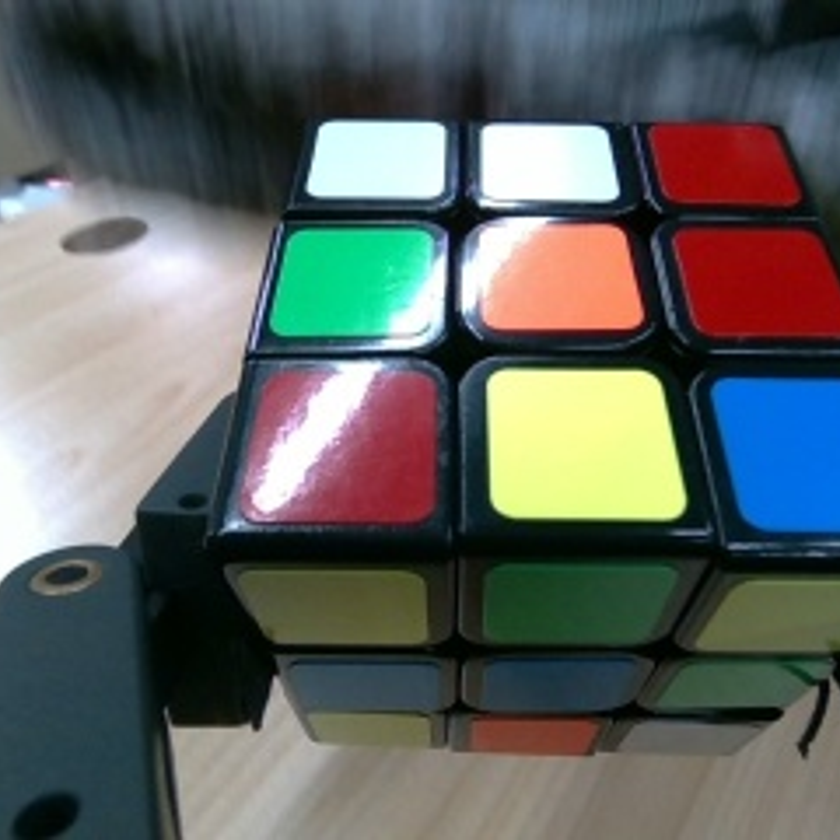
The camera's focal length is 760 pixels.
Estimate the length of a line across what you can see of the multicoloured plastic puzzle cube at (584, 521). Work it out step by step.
Real size ≈ 8.1 cm
Edges: (582, 754), (588, 124)
Apparent size = √((588 - 582)² + (754 - 124)²) = 630 px
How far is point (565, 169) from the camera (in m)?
0.087
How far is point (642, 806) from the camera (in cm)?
16.8
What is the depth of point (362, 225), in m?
0.081
